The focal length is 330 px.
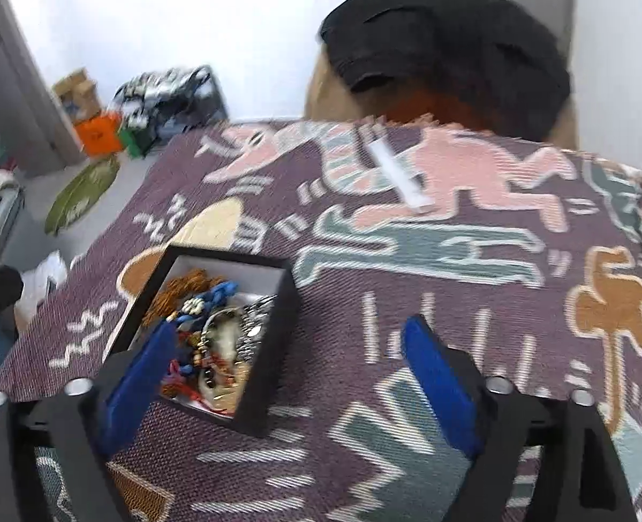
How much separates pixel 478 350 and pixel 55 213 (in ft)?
8.166

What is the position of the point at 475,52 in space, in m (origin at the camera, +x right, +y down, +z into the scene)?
(0.274, -0.340, 0.432)

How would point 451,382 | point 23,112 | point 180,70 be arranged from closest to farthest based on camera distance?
point 451,382
point 180,70
point 23,112

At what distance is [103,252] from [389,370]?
327mm

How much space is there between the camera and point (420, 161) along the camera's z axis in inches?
13.91

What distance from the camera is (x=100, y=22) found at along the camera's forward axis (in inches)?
51.06

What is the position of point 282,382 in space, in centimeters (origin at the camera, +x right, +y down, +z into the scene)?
(-2.6, 8.9, 22.8)

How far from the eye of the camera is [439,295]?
0.257 m

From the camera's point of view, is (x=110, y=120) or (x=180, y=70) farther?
(x=110, y=120)

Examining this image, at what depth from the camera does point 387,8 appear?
0.435 m

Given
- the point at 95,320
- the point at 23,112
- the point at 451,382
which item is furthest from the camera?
the point at 23,112

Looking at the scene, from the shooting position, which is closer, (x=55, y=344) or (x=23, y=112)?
(x=55, y=344)

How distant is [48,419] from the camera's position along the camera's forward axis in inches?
2.09

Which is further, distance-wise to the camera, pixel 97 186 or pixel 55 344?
pixel 97 186

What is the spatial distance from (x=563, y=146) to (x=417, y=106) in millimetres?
283

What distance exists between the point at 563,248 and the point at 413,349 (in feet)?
0.849

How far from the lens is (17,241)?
986 millimetres

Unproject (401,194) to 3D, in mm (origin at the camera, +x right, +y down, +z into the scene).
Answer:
(83, -66, 324)

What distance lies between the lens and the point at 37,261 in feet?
3.692

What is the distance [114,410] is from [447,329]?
227mm

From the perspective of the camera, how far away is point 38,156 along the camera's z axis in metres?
2.030

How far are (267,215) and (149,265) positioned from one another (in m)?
0.137

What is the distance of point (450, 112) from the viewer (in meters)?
0.504
